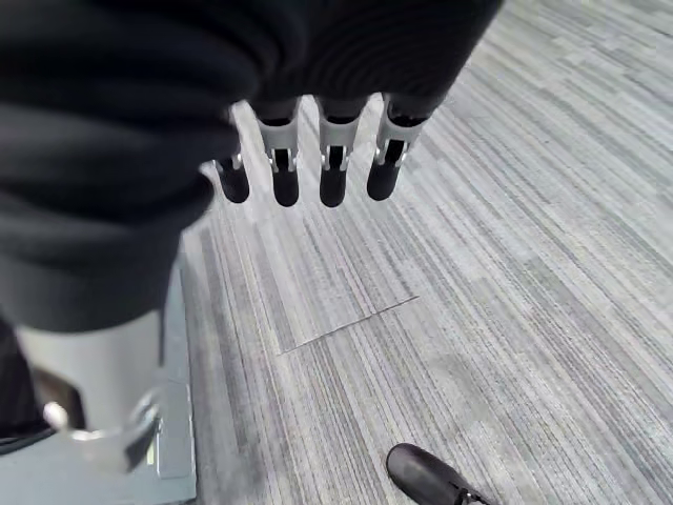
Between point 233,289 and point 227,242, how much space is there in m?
0.136

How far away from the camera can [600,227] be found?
57.8 centimetres

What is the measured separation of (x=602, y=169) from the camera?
636 millimetres

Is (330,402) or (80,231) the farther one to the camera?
(330,402)

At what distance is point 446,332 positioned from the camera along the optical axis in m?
0.554

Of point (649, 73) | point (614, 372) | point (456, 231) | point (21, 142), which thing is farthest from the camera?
point (649, 73)

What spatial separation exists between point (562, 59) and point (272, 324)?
0.956 m

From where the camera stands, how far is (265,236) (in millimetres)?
758

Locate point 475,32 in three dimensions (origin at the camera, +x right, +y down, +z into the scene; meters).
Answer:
(0.031, -0.051, 0.071)

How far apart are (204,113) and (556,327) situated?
0.604 meters

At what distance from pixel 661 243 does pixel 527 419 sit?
377 millimetres

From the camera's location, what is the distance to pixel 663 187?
1.930 ft

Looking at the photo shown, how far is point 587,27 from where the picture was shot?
2.811 feet

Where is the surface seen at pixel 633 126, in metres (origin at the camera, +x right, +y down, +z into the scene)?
(0.623, -0.296, 0.670)

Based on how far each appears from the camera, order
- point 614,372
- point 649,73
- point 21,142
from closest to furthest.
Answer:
point 21,142 < point 614,372 < point 649,73

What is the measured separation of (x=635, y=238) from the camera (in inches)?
21.82

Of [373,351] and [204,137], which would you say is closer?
[204,137]

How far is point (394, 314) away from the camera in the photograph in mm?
590

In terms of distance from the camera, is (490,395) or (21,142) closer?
(21,142)

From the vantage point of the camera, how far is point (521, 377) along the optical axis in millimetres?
498

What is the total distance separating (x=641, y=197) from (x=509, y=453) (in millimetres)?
513

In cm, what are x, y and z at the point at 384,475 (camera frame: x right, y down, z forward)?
(8.1, 29.9, 48.5)

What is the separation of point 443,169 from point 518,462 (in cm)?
55.9
